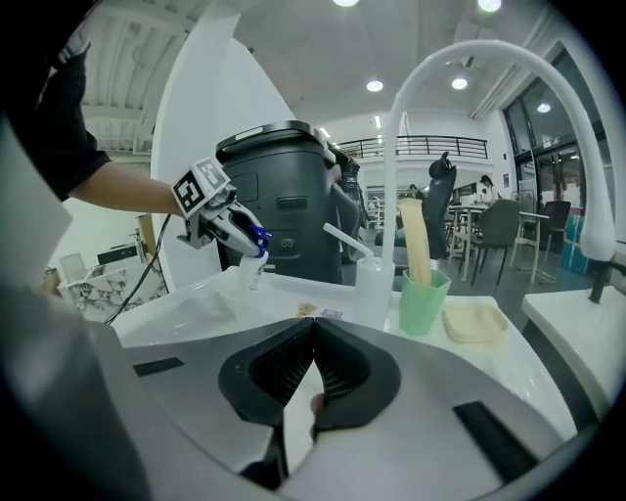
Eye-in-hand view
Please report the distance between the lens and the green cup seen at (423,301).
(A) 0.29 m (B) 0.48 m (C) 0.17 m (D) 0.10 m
C
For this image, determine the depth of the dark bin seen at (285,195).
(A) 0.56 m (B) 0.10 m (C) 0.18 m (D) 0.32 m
A
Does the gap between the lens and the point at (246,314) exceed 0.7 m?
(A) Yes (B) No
B
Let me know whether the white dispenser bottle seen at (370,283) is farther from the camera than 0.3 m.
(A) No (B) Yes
A
